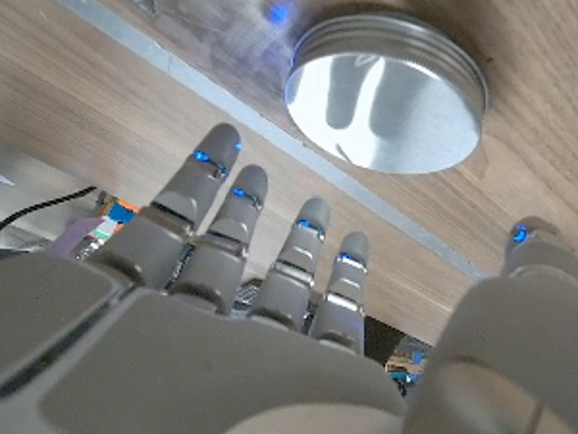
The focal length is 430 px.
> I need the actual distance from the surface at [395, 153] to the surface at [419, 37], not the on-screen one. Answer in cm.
5.8 centimeters
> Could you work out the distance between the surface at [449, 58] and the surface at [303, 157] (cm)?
12.1 centimeters
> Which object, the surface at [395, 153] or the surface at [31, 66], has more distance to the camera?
the surface at [31, 66]
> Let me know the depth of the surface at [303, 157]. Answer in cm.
25.3 centimeters
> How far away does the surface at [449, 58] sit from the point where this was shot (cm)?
14.3 centimeters
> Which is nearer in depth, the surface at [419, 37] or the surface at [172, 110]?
the surface at [419, 37]
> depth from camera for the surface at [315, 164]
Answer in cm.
25.7 centimeters
